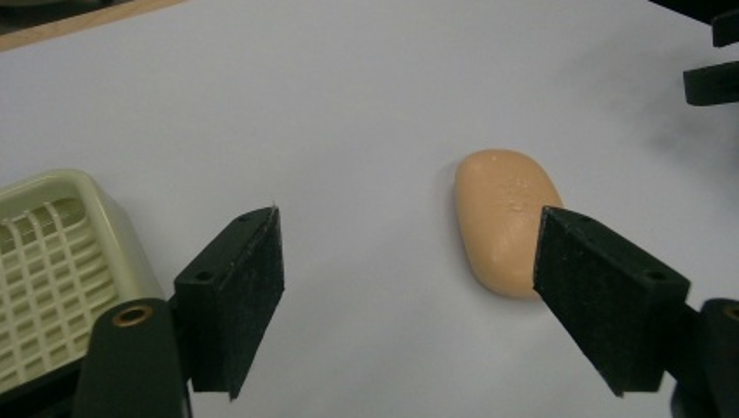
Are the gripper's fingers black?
Yes, they're black.

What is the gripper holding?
Nothing; its jaws are open.

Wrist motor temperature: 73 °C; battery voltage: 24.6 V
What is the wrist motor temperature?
73 °C

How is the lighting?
The lighting is dim and soft, with faint shadows.

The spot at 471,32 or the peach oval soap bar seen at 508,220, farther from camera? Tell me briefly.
The farther one is the spot at 471,32.

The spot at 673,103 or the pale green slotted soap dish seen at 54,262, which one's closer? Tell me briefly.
The pale green slotted soap dish seen at 54,262 is closest.

